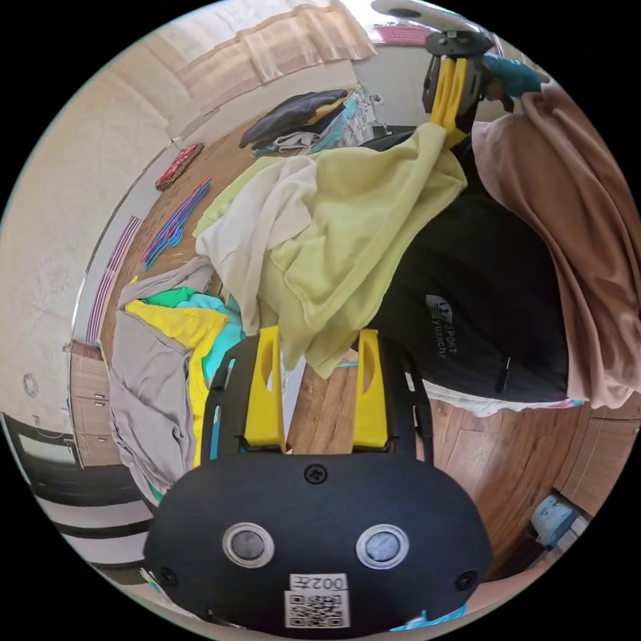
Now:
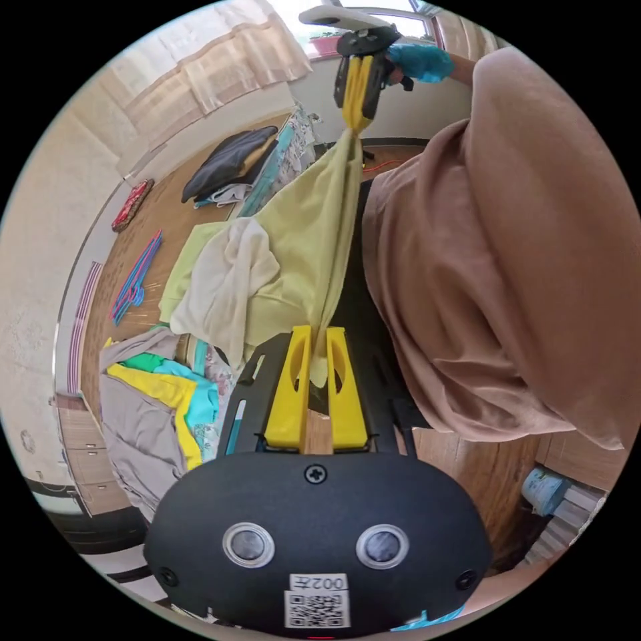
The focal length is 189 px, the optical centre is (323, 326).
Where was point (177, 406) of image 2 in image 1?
[196, 346]
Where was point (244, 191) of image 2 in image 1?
[311, 139]
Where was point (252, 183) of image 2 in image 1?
[319, 134]
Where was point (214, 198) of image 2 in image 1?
[276, 143]
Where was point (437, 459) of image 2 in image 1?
[466, 468]
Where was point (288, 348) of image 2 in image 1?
moved
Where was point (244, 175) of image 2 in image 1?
[312, 124]
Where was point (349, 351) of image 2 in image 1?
moved
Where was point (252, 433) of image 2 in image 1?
on the gripper
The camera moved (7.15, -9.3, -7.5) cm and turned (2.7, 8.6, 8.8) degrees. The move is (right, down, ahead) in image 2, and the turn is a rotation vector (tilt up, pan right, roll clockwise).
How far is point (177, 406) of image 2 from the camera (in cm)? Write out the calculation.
Same point in image 1: (196, 346)
Lens distortion: too large to triangulate
Depth: about 31.5 cm
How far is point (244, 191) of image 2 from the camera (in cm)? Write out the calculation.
Same point in image 1: (311, 139)
Lens distortion: too large to triangulate
Depth: about 48.4 cm
